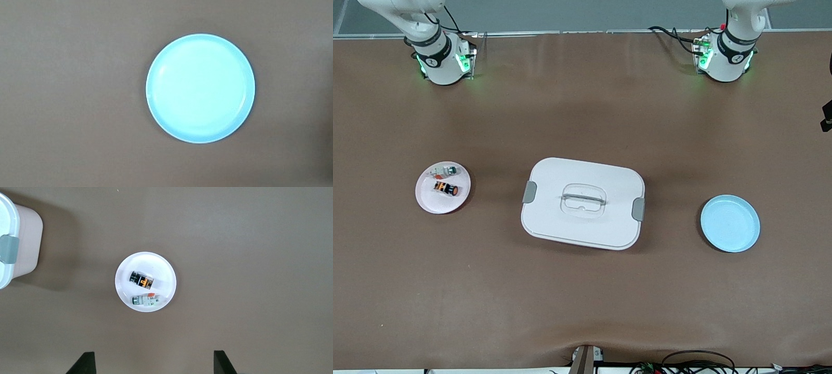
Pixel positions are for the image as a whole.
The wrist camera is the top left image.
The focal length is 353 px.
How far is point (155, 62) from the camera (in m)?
0.598
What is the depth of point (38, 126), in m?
0.635
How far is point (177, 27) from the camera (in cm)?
60.5
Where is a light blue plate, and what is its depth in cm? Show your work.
Pixel: (201, 88)
Opposite edges: (145, 88), (255, 88)
Size in pixels = 255 - 145 = 110 px
Actual size ≈ 18.8 cm
Distance from the camera = focal length × actual size / size in pixels = 353 × 18.8 / 110 = 60.3 cm
